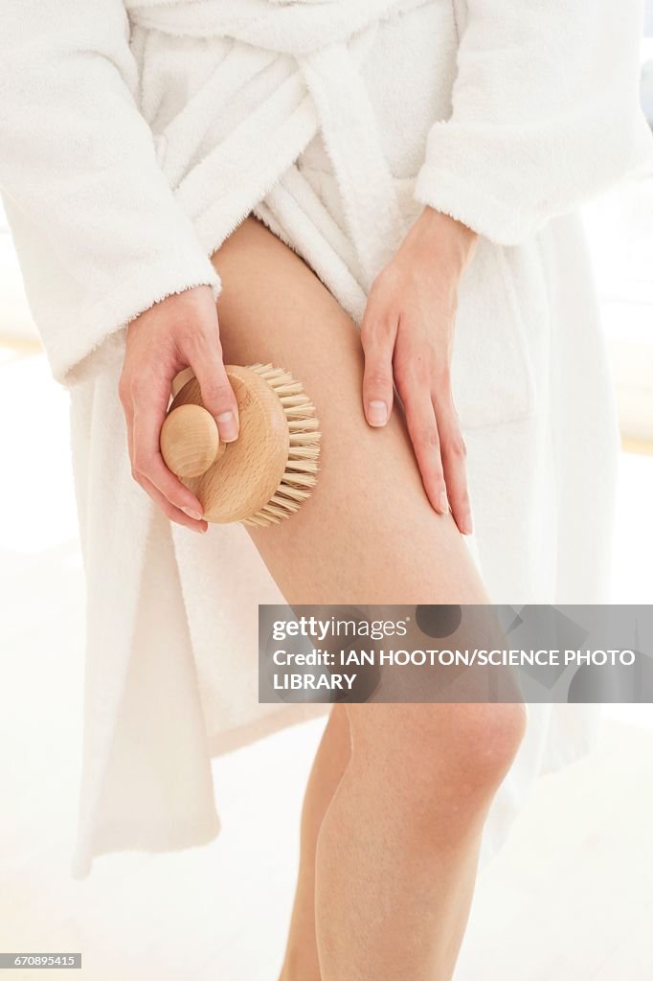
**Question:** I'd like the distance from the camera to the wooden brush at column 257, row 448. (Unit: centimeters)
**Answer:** 89.4 centimeters.

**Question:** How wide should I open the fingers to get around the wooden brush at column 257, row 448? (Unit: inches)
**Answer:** 3.7 inches.

